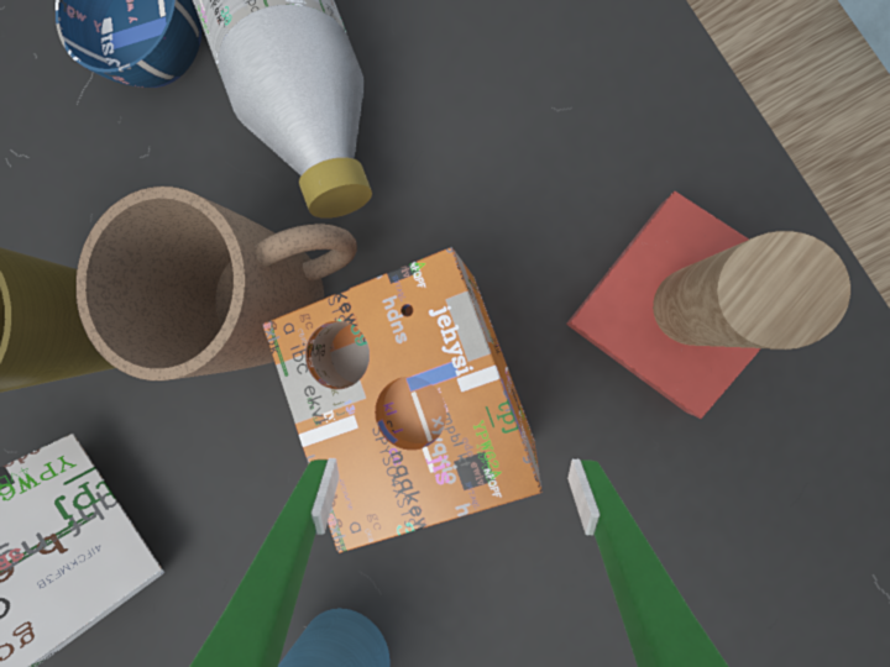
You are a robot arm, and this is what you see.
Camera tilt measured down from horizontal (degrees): 80
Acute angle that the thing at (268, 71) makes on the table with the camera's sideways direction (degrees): 68
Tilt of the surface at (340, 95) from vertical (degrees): 25
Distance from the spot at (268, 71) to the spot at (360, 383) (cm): 13.3
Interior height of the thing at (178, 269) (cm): 7.0
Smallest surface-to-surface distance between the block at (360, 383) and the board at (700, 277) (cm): 3.4
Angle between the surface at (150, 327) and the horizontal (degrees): 89
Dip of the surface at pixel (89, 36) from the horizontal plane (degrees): 73
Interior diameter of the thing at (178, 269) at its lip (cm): 6.7
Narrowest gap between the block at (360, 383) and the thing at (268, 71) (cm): 5.0
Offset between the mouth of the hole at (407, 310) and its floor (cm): 0.7
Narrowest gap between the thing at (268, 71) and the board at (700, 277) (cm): 11.0
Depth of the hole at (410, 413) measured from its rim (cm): 1.0
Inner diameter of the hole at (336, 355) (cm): 2.5
